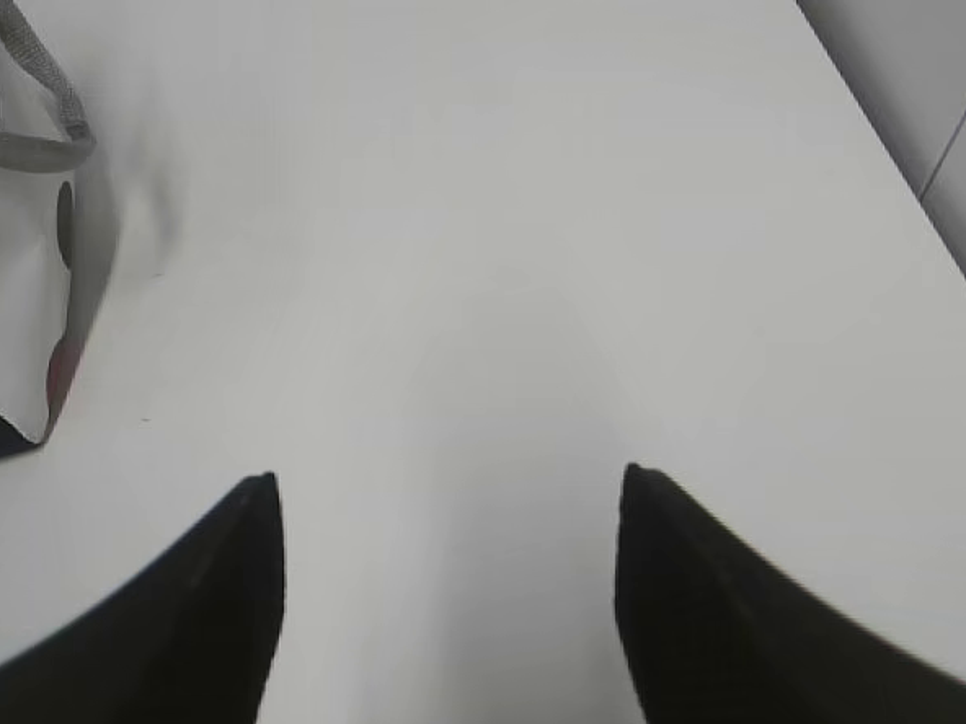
Q: How far in the gripper's pointing direction does the coarse grey webbing strap lie beyond the fingertips?
A: 264 mm.
Q: sideways and vertical correction to aim the gripper at the coarse grey webbing strap?
A: Left by 187 mm and up by 11 mm.
